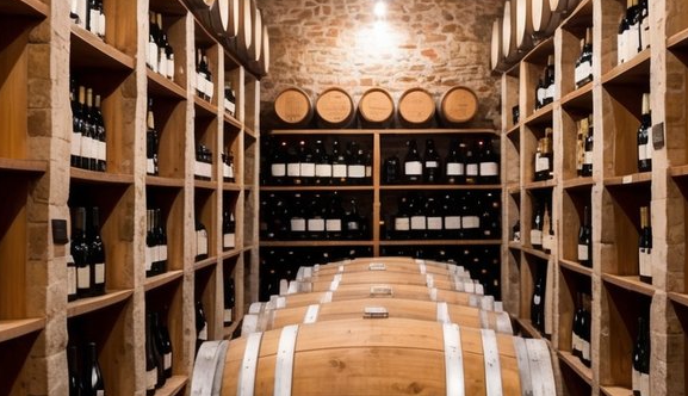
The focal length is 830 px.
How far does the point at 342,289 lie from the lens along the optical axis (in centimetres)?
363

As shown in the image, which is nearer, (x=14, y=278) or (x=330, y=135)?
(x=14, y=278)

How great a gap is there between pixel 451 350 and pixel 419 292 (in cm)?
156

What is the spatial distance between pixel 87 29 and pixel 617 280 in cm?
293

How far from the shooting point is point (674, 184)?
3576 millimetres

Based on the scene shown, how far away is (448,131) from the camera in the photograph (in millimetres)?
7630

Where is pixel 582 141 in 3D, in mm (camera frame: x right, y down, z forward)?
(1547, -375, 5469)

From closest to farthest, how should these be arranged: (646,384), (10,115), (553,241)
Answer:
(10,115) < (646,384) < (553,241)

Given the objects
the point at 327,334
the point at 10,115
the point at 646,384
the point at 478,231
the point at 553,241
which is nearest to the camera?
the point at 327,334

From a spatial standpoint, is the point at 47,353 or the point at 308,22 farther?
the point at 308,22

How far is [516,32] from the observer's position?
21.8 feet

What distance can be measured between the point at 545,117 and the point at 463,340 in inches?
186

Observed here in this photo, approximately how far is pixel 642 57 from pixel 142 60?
7.74ft

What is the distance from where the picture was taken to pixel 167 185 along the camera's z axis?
4.51 metres

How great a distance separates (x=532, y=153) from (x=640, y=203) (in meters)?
2.34

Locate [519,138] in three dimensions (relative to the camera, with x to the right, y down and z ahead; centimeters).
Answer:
(155, -53, 745)

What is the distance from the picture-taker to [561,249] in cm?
560

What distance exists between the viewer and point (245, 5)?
653cm

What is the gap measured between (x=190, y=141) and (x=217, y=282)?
1.44 meters

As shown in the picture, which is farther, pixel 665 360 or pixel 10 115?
pixel 665 360

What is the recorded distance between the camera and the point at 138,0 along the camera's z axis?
3.81 m

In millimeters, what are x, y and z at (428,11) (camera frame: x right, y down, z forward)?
(846, -1887, 8327)

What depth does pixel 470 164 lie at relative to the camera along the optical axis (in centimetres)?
781
